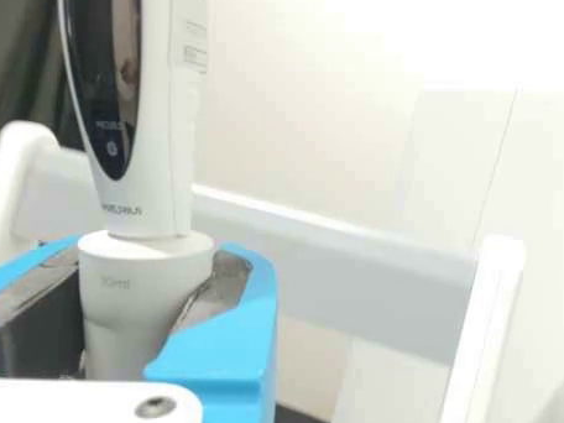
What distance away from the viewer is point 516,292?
0.776 ft

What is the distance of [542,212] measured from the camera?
0.31 m

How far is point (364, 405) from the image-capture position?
48.3 centimetres

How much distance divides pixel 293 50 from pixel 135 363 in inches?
39.19

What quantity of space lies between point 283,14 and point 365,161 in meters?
0.33

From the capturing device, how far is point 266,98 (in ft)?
3.54

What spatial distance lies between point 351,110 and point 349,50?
112 millimetres

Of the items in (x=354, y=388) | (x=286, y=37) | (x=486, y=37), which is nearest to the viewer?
(x=354, y=388)

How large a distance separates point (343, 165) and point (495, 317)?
0.80 m

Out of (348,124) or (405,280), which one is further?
(348,124)

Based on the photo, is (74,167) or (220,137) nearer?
(74,167)

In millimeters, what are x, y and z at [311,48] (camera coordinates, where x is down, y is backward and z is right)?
(-313, -1034, 56)

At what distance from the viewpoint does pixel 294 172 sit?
3.504 ft

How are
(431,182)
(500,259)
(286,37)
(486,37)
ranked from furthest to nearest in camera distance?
1. (286,37)
2. (486,37)
3. (431,182)
4. (500,259)

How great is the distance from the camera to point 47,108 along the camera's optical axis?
3.378 feet

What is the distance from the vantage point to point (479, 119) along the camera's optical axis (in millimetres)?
380

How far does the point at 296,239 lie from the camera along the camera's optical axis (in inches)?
10.54

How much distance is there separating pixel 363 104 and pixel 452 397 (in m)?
0.82

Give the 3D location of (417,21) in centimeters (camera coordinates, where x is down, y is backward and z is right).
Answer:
(-34.0, -94.9, 24.2)

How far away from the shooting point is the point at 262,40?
1.07 metres

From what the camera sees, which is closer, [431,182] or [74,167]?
[74,167]

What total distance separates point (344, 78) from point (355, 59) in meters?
0.04

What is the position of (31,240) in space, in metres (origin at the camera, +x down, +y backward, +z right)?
(0.017, -0.327, -0.143)
